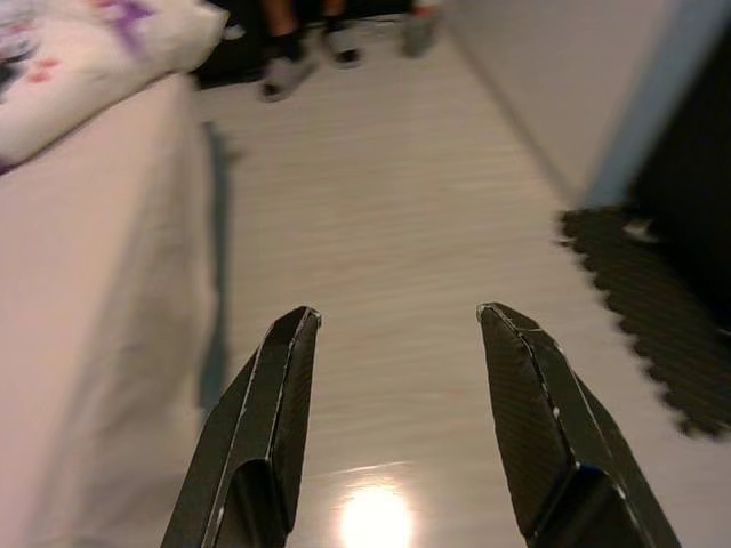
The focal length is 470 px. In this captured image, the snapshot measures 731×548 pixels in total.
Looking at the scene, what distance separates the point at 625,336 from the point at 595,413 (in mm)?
1045

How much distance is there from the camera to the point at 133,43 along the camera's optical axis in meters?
0.891

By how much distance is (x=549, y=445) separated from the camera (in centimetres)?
7.3

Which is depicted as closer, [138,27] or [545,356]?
[545,356]

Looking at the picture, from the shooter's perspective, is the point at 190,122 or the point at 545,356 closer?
the point at 545,356

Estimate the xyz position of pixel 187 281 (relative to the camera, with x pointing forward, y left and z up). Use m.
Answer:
(0.755, 0.279, -0.014)

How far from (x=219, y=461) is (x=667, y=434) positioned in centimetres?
100.9

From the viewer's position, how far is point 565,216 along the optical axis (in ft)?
3.878

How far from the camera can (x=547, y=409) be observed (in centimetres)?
7.5

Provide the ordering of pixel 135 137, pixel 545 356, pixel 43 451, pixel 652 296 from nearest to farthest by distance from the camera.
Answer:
pixel 545 356 → pixel 43 451 → pixel 135 137 → pixel 652 296

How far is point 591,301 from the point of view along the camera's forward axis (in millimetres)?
1040

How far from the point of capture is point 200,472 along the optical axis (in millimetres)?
67

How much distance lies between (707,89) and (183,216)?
0.969 m

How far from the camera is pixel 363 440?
2.849 feet

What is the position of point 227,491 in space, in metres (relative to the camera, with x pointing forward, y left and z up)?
(0.065, 0.018, -0.029)

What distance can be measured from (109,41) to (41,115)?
0.606 feet

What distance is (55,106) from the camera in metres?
0.823

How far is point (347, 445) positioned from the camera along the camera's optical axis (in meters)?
0.864

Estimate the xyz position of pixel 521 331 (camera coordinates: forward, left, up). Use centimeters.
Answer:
(9.2, -3.0, -1.1)

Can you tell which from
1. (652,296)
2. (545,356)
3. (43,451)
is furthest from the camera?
(652,296)

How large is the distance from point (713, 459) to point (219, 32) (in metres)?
1.250

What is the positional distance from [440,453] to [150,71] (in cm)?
89.7

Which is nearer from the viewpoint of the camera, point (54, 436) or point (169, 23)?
point (54, 436)
